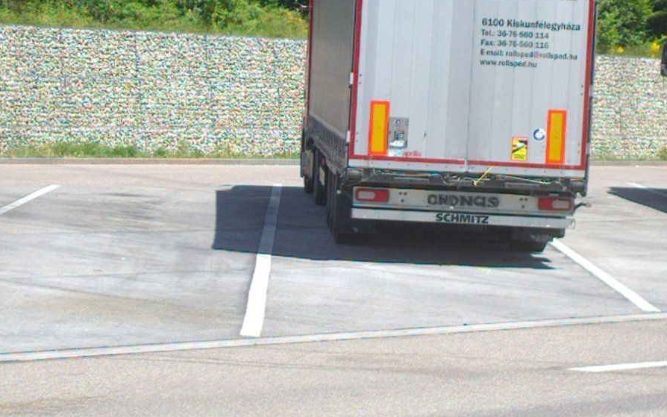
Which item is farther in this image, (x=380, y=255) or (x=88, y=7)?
(x=88, y=7)

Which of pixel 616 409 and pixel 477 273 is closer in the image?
pixel 616 409

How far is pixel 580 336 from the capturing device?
1964 cm

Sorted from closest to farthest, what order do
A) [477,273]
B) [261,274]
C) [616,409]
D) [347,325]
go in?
[616,409]
[347,325]
[261,274]
[477,273]

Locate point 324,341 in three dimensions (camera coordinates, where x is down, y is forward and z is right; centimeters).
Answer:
(98, 1896, -7)

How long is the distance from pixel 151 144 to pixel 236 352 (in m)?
34.1

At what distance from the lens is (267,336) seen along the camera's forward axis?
1910cm

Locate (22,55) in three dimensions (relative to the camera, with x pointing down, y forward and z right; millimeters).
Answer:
(-3021, 50660, -6164)

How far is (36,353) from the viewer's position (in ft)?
57.1

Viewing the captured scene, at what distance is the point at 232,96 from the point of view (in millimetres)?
54480

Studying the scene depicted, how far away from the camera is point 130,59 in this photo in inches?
2069

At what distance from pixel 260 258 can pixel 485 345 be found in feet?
26.0

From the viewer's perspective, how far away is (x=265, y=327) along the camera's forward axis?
64.5ft

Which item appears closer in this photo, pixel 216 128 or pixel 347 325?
pixel 347 325

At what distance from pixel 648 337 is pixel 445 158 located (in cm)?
751

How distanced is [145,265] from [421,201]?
353 cm

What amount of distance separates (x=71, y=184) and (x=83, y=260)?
14912 millimetres

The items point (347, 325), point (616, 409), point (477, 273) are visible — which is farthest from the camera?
point (477, 273)

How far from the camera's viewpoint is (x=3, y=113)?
165 feet

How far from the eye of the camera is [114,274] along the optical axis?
23.8 m

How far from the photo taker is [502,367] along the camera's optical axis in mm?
16663

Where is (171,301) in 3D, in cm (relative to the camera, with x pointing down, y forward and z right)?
(78, 2162, -137)

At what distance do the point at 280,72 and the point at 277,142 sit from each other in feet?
5.22
